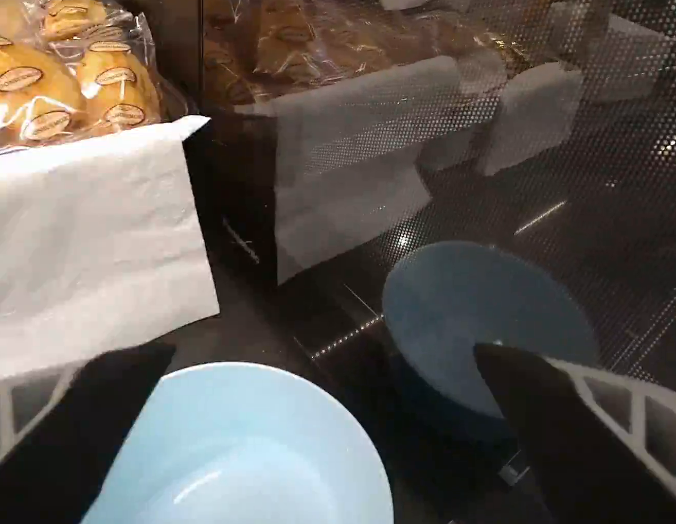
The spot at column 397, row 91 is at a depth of 17.9 cm.
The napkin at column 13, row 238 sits 20.5 cm from the camera.
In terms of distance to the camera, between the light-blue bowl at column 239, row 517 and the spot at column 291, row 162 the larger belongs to the spot at column 291, row 162.
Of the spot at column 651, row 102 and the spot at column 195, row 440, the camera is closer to the spot at column 651, row 102.
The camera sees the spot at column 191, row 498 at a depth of 22.1 cm.
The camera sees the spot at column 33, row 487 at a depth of 7.3 cm.
